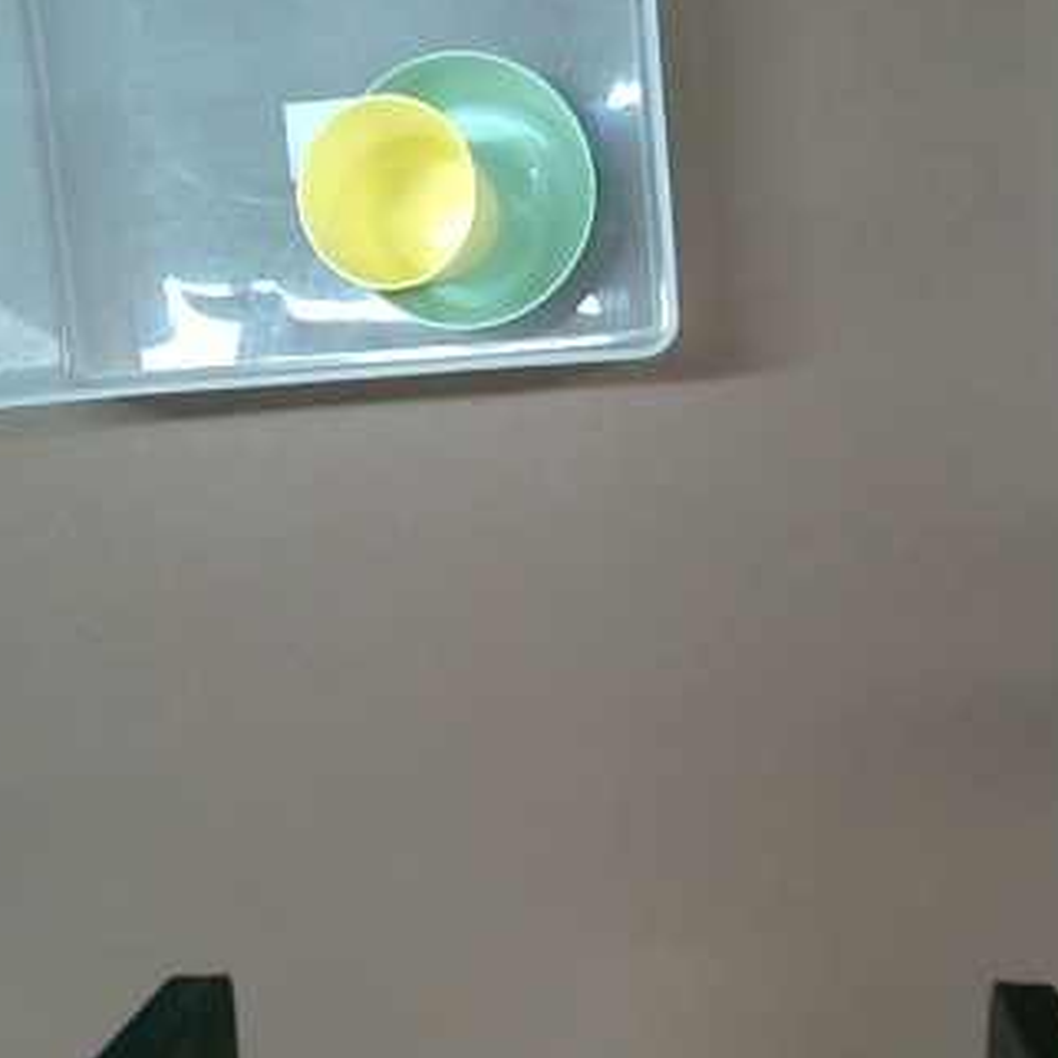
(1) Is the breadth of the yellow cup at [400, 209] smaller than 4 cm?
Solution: no
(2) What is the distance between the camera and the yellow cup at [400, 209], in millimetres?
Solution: approx. 547 mm
